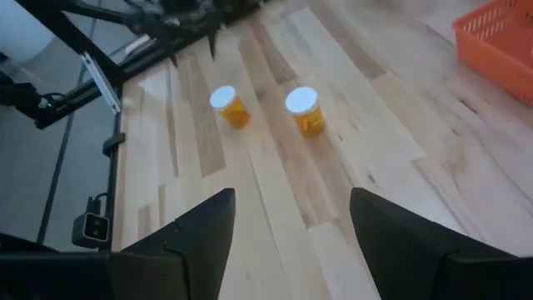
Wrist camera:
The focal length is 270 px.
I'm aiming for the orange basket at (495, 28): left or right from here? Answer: Right, that's it.
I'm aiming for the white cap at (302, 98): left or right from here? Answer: Right, that's it.
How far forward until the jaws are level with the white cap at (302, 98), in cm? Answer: Around 27.4cm forward.
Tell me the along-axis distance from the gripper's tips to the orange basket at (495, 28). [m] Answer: 0.308m in the pointing direction.
